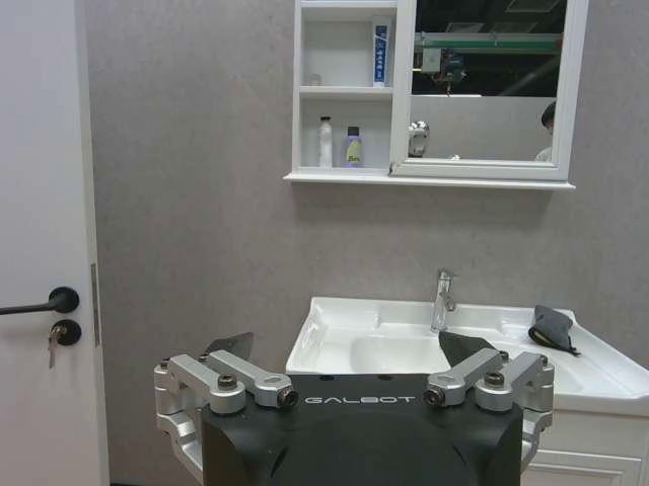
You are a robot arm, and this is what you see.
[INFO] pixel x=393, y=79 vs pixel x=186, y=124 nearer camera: pixel x=393, y=79
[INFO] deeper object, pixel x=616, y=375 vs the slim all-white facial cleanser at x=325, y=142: the slim all-white facial cleanser at x=325, y=142
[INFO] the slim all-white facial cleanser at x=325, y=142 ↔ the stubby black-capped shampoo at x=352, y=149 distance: 59 millimetres
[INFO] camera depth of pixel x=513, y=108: 702 millimetres
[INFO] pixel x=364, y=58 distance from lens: 765 millimetres
